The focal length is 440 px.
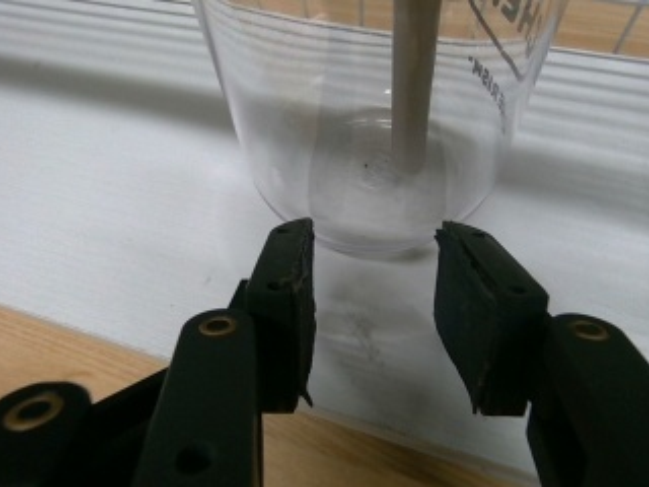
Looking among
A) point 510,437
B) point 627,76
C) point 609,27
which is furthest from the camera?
point 609,27

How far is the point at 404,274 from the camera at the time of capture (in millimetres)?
121

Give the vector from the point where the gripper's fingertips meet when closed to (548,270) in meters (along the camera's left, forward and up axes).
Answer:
(-0.048, 0.006, -0.001)

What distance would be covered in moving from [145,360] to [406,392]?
0.078 m

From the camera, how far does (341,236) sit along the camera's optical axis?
126mm

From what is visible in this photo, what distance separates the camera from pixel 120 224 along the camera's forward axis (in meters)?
0.140

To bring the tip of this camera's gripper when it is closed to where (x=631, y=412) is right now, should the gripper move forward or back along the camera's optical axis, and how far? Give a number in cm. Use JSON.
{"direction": "back", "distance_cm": 6.3}

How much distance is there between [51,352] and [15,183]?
0.060 meters

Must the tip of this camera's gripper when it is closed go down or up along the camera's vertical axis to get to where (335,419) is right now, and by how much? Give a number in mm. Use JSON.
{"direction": "down", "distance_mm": 37}

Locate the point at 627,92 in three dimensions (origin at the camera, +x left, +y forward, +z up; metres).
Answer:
(-0.108, 0.151, 0.054)

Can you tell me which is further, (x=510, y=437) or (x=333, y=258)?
(x=333, y=258)

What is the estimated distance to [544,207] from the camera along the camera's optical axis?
0.422 ft

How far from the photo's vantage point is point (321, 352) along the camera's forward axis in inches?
4.41

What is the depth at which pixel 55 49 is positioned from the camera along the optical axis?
19.3 cm

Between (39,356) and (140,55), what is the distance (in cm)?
12.3

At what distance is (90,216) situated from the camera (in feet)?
0.468

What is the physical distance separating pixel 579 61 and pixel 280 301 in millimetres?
156

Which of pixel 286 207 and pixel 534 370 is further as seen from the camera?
pixel 286 207

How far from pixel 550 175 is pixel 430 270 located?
2.06 inches

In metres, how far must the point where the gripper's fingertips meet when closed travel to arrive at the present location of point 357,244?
0.015

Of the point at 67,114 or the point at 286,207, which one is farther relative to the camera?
the point at 67,114

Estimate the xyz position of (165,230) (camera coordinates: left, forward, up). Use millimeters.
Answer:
(49, 137, 4)

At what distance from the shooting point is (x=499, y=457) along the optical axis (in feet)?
0.315

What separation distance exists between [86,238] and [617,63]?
19.5 centimetres

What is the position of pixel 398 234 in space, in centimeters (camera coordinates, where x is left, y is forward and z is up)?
(-2.1, 12.2, 0.3)

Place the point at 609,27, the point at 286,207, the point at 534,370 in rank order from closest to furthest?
the point at 534,370
the point at 286,207
the point at 609,27

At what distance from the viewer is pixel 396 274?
12.1cm
